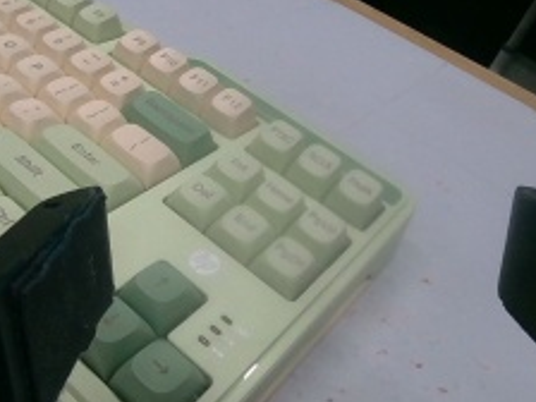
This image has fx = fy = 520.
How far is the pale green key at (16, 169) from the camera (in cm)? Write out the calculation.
True size ≈ 1.6 cm
Edge pixels: (2, 186), (34, 150)
Size in the image = √((34 − 2)² + (186 − 150)²) = 48 px
Depth = focal length × true size / size in the image = 520 × 1.6 / 48 = 17.3 cm
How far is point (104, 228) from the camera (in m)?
0.095
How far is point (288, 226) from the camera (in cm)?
18.3
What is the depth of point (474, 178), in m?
0.308
